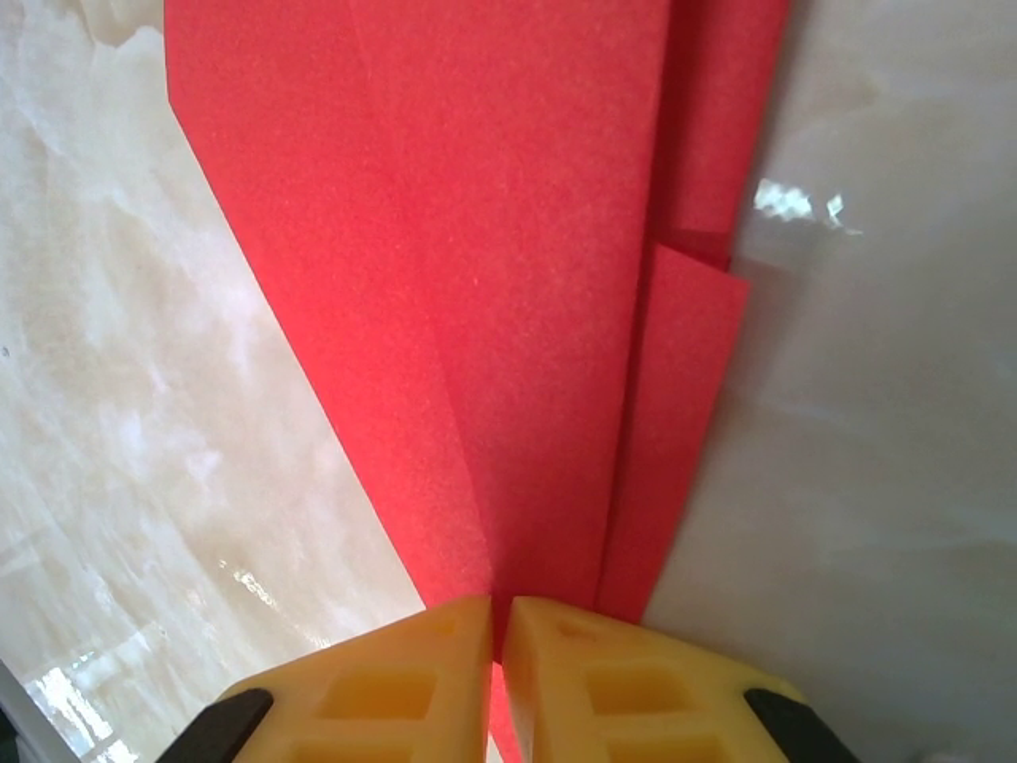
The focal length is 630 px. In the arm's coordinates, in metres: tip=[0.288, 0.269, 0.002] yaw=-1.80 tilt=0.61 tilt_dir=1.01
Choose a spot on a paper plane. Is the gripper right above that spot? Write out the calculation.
Paper plane: at (525, 286)
Going straight down, the gripper lands at: (513, 624)
Offset right in the image ≈ 0.006 m
Offset up in the image ≈ 0.051 m
Image right, in the arm's axes = (cos(yaw), sin(yaw)) = (cos(-1.80), sin(-1.80)) = (-0.227, -0.974)
Image up, in the arm's axes = (-sin(yaw), cos(yaw)) = (0.974, -0.227)
Move = offset right × image right + offset up × image up = 0.006 × (-0.227, -0.974) + 0.051 × (0.974, -0.227) = (0.048, -0.017) m
Target = tip + move = (0.288, 0.269) + (0.048, -0.017) = (0.336, 0.252) m
Length of the move = √(0.048² + (-0.017)²) = 0.051 m
Lined up (within 0.02 m)? 0.051 ≥ 0.02, so no
